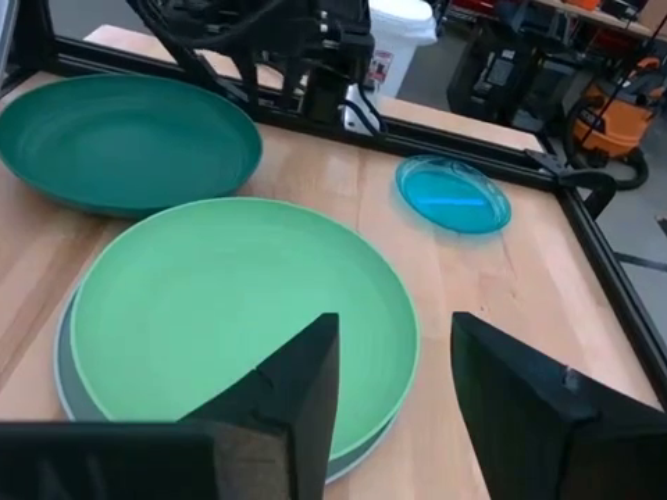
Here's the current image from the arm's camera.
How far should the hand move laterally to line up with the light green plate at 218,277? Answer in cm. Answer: left by 12 cm
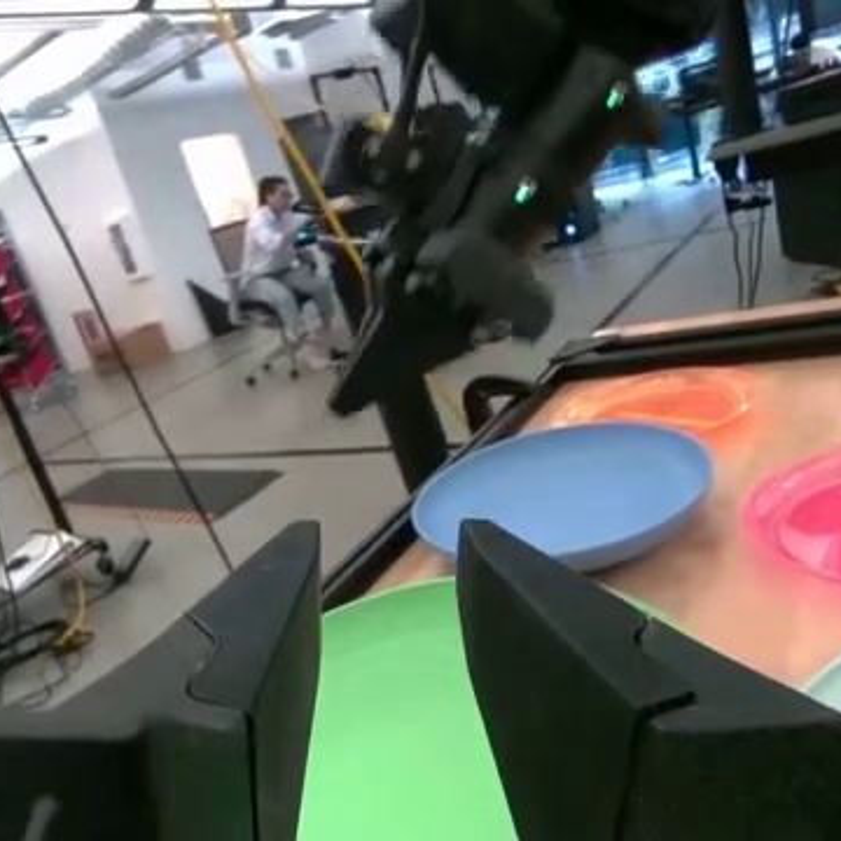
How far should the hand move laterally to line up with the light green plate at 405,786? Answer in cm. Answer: right by 2 cm
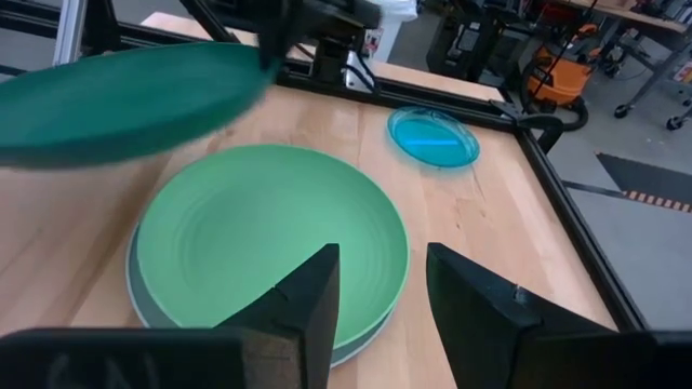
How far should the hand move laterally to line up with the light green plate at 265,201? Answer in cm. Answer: left by 10 cm
